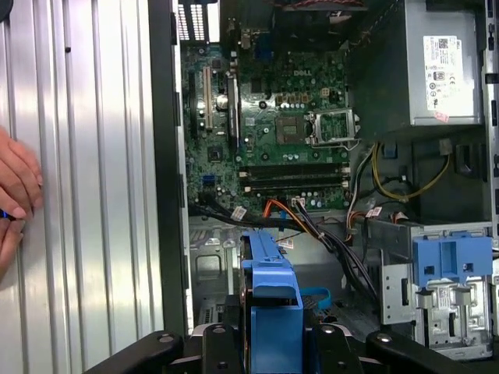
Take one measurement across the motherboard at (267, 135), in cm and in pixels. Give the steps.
True size: about 20.7 cm
Edges: (267, 54), (267, 197)
Size in pixels = 197 - 54 = 143 px
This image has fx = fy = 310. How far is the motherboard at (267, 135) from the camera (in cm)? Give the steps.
Depth = focal length * true size / size in pixels = 310 * 20.7 / 143 = 44.9 cm
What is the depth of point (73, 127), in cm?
44.4
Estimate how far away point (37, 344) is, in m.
0.439
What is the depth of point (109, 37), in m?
0.450
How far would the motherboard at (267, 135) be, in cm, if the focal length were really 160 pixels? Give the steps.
Depth = focal length * true size / size in pixels = 160 * 20.7 / 143 = 23.2 cm
